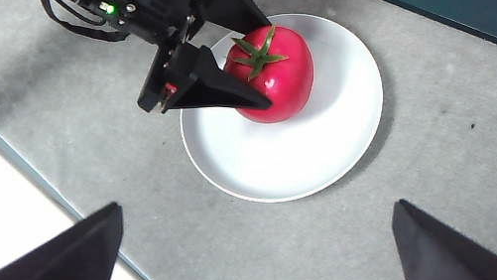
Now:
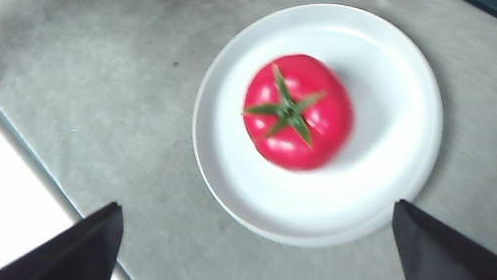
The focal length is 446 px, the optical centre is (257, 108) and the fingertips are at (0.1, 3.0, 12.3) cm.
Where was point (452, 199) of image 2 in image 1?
[398, 152]
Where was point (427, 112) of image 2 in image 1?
[370, 86]
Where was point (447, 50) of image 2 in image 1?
[385, 42]
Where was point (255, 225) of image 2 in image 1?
[241, 195]
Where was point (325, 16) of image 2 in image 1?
[286, 22]
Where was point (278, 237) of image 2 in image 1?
[260, 200]
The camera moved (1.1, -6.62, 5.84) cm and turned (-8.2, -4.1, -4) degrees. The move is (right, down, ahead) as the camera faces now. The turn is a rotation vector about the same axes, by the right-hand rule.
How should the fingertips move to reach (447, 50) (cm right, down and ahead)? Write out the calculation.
In image 1: (385, 42)
Lens distortion: small
With the camera's turn undone = (385, 42) rotated by (8.2, 4.1, 4) degrees = (432, -17)
Parallax in y = -17 - 50 = -67 px
Pixels from centre = -17 - 108 = -125 px
Depth = (focal length * move down - pixels from centre * move ahead) / parallax = (446 * (-6.62) - (-125) * 5.84) / (-67) = (-2952.52 - (-730)) / (-67) = -2222.52 / (-67) = 33.2 cm
Right of the camera = (x - centre x) * depth / focal length = (447 - 257) * 33.2 / 446 = 14.1 cm
Down from the camera = (y - centre y) * depth / focal length = (50 - 108) * 33.2 / 446 = -4.3 cm
From the fingertips = (right, down, depth) - fingertips = (14.1, -4.3, 33.2) - (0.1, 3.0, 12.3) = (14.0, -7.3, 20.9) cm
Between the fingers? no
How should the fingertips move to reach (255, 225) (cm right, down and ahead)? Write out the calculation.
In image 1: (241, 195)
Lens distortion: small
With the camera's turn undone = (241, 195) rotated by (8.2, 4.1, 4) degrees = (269, 130)
Parallax in y = 130 - 225 = -95 px
Pixels from centre = 130 - 108 = 22 px
Depth = (focal length * move down - pixels from centre * move ahead) / parallax = (446 * (-6.62) - 22 * 5.84) / (-95) = (-2952.52 - 128.48) / (-95) = -3081 / (-95) = 32.4 cm
Right of the camera = (x - centre x) * depth / focal length = (255 - 257) * 32.4 / 446 = -0.1 cm
Down from the camera = (y - centre y) * depth / focal length = (225 - 108) * 32.4 / 446 = 8.5 cm
From the fingertips = (right, down, depth) - fingertips = (-0.1, 8.5, 32.4) - (0.1, 3.0, 12.3) = (-0.2, 5.5, 20.1) cm
Between the fingers? no
